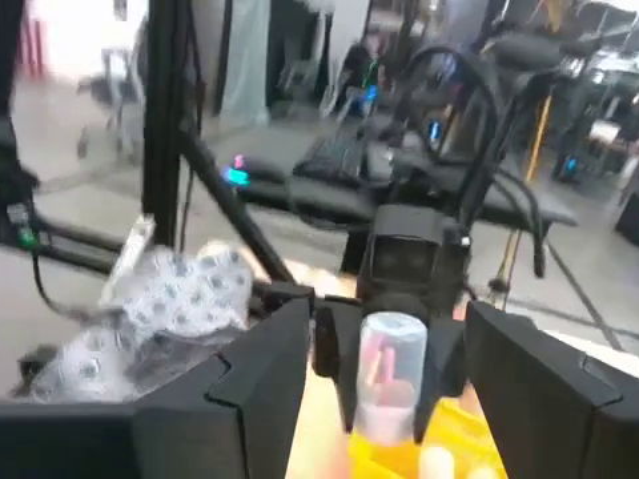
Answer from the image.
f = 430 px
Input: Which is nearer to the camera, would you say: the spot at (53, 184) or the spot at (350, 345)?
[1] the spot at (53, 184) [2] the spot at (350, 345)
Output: 2
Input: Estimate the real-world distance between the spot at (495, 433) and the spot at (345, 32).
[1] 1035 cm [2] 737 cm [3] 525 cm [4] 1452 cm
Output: 3
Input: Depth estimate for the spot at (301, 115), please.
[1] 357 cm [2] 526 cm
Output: 2
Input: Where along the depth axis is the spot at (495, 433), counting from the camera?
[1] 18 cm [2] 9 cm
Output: 2
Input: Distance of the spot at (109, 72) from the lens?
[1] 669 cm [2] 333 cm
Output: 2
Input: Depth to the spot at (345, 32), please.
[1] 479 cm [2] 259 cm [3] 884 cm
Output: 1
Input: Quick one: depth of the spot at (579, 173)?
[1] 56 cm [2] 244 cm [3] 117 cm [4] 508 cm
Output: 4
